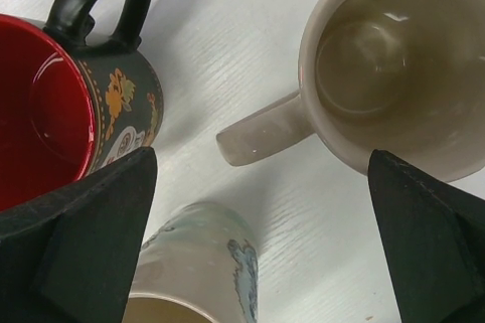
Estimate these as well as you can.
Query: Would the gripper still be short of the mug at (423, 50) after advancing 0.16 m in the direction it points?
(A) No (B) Yes
Result: (A)
Query: State the lateral offset of the mug at (423, 50) with respect to the gripper tips.
(A) left by 0.097 m (B) right by 0.097 m
Result: (B)
